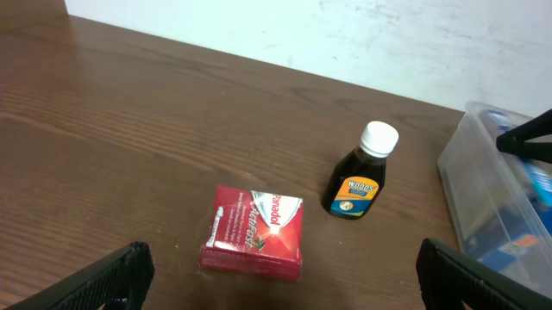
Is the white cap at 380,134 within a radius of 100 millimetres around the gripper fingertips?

no

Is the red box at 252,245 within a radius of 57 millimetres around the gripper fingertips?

no

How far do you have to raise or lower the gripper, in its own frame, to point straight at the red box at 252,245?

down by 96 millimetres

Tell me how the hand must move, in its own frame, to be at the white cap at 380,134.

right by 92 millimetres, then down by 21 millimetres, then forward by 163 millimetres

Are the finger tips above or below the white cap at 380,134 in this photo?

below

